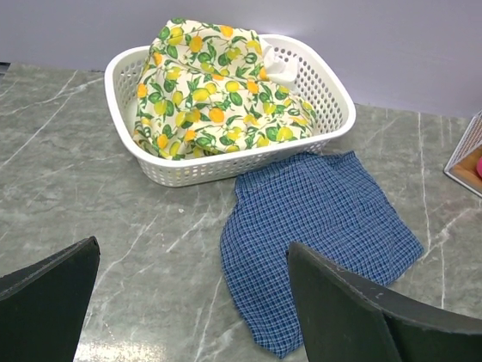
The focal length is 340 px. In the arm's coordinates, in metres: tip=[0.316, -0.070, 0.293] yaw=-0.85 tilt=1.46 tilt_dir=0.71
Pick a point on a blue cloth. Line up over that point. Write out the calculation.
Blue cloth: at (322, 202)
Where the gripper would land: (165, 356)
Gap right in the image ≈ 0.192 m
Gap up in the image ≈ 0.190 m
Image right, in the arm's axes = (cos(yaw), sin(yaw)) = (cos(-0.85), sin(-0.85)) = (0.660, -0.751)
Image up, in the arm's axes = (-sin(yaw), cos(yaw)) = (0.751, 0.660)
Move = gap right * image right + gap up * image up = 0.192 * (0.660, -0.751) + 0.190 * (0.751, 0.660) = (0.269, -0.019) m
New position = tip + move = (0.316, -0.070) + (0.269, -0.019) = (0.585, -0.089) m
Distance to move = sqrt(0.269^2 + (-0.019)^2) = 0.270 m
Lined up already (within 0.02 m)? 0.270 >= 0.02, so no
